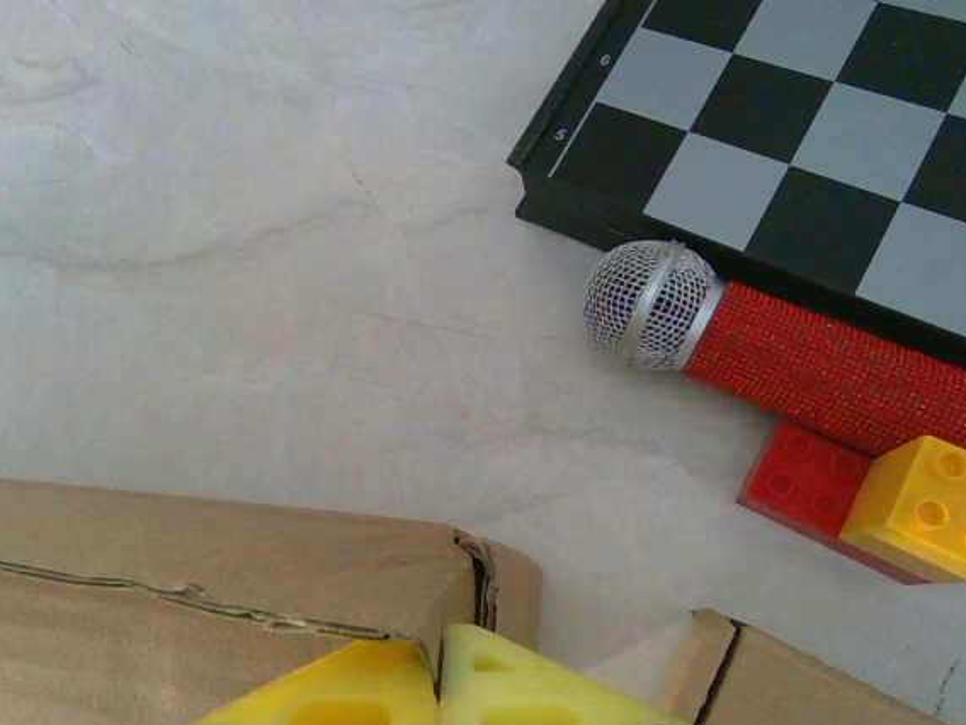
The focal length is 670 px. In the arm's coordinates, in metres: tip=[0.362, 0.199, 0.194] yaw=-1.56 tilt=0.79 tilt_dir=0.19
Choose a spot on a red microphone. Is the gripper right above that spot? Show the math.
Red microphone: at (774, 349)
Where the gripper would land: (514, 641)
Error right in the image ≈ 0.098 m
Error up in the image ≈ 0.096 m
Image right, in the arm's axes = (cos(yaw), sin(yaw)) = (cos(-1.56), sin(-1.56)) = (0.011, -1.000)
Image up, in the arm's axes = (-sin(yaw), cos(yaw)) = (1.000, 0.011)
Move = error right · image right + error up · image up = 0.098 · (0.011, -1.000) + 0.096 · (1.000, 0.011) = (0.097, -0.097) m
Goal = tip + move = (0.362, 0.199) + (0.097, -0.097) = (0.459, 0.102) m
Length of the move = √(0.097² + (-0.097)²) = 0.137 m
Lined up (within 0.02 m)? 0.137 ≥ 0.02, so no
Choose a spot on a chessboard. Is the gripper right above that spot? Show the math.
Chessboard: at (774, 119)
Where the gripper would land: (514, 641)
Error right in the image ≈ 0.112 m
Error up in the image ≈ 0.189 m
Image right, in the arm's axes = (cos(yaw), sin(yaw)) = (cos(-1.56), sin(-1.56)) = (0.011, -1.000)
Image up, in the arm's axes = (-sin(yaw), cos(yaw)) = (1.000, 0.011)
Move = error right · image right + error up · image up = 0.112 · (0.011, -1.000) + 0.189 · (1.000, 0.011) = (0.190, -0.110) m
Goal = tip + move = (0.362, 0.199) + (0.190, -0.110) = (0.552, 0.089) m
Length of the move = √(0.190² + (-0.110)²) = 0.220 m
Lined up (within 0.02 m)? 0.220 ≥ 0.02, so no
